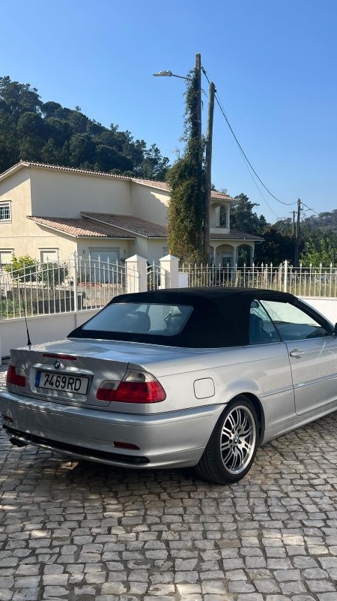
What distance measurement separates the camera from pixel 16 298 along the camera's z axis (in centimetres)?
1025

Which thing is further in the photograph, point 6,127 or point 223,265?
point 6,127

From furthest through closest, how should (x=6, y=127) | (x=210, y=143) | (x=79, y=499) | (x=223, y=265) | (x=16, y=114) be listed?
(x=16, y=114)
(x=6, y=127)
(x=223, y=265)
(x=210, y=143)
(x=79, y=499)

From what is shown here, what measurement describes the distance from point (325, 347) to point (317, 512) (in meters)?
1.99

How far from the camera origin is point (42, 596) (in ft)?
9.34

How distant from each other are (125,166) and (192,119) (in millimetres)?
33035

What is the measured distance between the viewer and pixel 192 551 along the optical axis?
3.26m

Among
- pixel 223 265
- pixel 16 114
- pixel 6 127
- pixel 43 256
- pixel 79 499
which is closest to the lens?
pixel 79 499

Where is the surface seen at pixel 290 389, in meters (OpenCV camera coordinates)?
(1.06, 0.78, 4.74)

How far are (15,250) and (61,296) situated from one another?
23026 mm

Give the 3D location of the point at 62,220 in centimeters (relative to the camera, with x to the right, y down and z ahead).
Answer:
(-618, -463, 3237)

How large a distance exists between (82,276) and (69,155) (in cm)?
4603

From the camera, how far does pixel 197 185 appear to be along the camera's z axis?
28.0m

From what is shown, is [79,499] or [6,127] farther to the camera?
[6,127]

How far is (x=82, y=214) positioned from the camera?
112 ft

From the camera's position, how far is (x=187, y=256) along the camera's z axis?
89.0ft

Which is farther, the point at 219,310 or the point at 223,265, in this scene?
the point at 223,265

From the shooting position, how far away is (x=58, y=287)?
11.1 metres

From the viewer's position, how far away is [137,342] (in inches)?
172

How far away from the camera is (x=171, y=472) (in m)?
4.54

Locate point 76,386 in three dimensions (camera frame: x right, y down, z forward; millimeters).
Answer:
(-650, 606, 3896)

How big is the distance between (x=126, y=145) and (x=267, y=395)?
2692 inches

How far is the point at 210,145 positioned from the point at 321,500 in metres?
19.7
